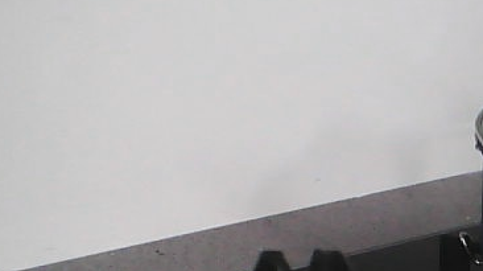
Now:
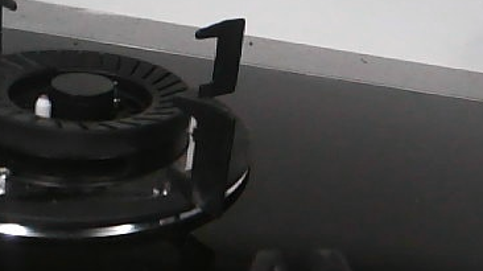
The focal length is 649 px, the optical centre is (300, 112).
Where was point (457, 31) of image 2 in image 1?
[243, 185]
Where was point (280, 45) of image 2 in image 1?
[64, 269]
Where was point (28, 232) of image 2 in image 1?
out of view
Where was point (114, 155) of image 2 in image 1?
out of view
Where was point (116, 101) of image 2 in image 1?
out of view
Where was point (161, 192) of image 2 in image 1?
out of view
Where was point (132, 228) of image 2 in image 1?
out of view
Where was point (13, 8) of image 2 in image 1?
out of view
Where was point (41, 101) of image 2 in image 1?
out of view
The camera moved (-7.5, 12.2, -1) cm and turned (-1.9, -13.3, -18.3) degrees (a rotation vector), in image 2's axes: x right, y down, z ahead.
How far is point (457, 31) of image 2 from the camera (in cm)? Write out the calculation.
Match in image 1: (243, 185)
Lens distortion: small
With the camera's turn undone = (243, 185) rotated by (1.9, 13.3, 18.3) degrees = (375, 166)
Disparity in y = 166 − 31 = 135 px
Pixels from centre = 166 − 112 = 54 px
Depth = (focal length × move down − pixels from centre × move ahead) / disparity = (649 × 12.2 − 54 × (-1)) / 135 = (7917.8 − (-54)) / 135 = 7971.8 / 135 = 59.1 cm
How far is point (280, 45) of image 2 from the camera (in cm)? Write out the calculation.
Match in image 1: (64, 269)
Lens distortion: small
With the camera's turn undone = (64, 269) rotated by (1.9, 13.3, 18.3) degrees = (192, 184)
Disparity in y = 184 − 45 = 139 px
Pixels from centre = 184 − 112 = 72 px
Depth = (focal length × move down − pixels from centre × move ahead) / disparity = (649 × 12.2 − 72 × (-1)) / 139 = (7917.8 − (-72)) / 139 = 7989.8 / 139 = 57.5 cm
